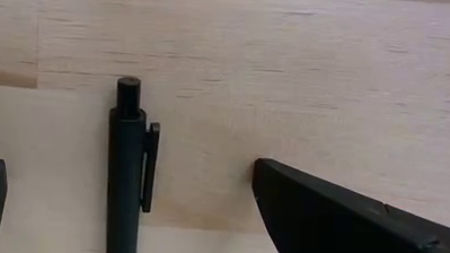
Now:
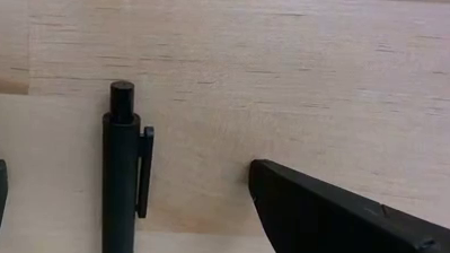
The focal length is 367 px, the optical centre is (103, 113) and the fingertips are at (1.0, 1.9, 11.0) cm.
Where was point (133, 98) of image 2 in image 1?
[140, 94]
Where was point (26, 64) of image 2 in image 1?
[35, 58]
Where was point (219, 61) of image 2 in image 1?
[227, 59]
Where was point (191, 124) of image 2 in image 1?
[197, 121]
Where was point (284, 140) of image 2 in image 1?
[291, 140]
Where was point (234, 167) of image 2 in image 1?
[239, 165]
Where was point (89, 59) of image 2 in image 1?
[97, 54]
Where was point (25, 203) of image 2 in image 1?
[31, 195]
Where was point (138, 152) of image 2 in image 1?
[143, 148]
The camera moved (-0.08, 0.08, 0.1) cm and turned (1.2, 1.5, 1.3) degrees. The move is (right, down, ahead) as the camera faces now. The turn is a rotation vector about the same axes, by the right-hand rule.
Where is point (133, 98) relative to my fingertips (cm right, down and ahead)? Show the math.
Same point in image 1: (140, 94)
Lens distortion: small
Corrected for the turn = (140, 94) rotated by (-1.2, -1.5, -1.3) degrees = (130, 101)
Parallax in x = 130 - 133 = -3 px, too small to triangulate
Estimated depth ≈ 10.0 cm
Right of the camera = (x - centre x) · depth / focal length = (133 - 103) · 10.0 / 367 = 0.8 cm
Down from the camera = (y - centre y) · depth / focal length = (98 - 113) · 10.0 / 367 = -0.4 cm
Offset = (right, down, depth) - fingertips = (0.8, -0.4, 10.0) - (1.0, 1.9, 11.0) = (-0.2, -2.3, -1.0) cm
If I closed now, would that point be between the fingertips? no
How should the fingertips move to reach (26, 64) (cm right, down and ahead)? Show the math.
Same point in image 1: (35, 58)
Lens distortion: small
Corrected for the turn = (35, 58) rotated by (-1.2, -1.5, -1.3) degrees = (24, 67)
Parallax in y = 67 - 64 = 3 px, too small to triangulate
Estimated depth ≈ 10.0 cm
Right of the camera = (x - centre x) · depth / focal length = (26 - 103) · 10.0 / 367 = -2.1 cm
Down from the camera = (y - centre y) · depth / focal length = (64 - 113) · 10.0 / 367 = -1.3 cm
Offset = (right, down, depth) - fingertips = (-2.1, -1.3, 10.0) - (1.0, 1.9, 11.0) = (-3.1, -3.2, -1.0) cm
If I closed now, would that point be between the fingertips? no
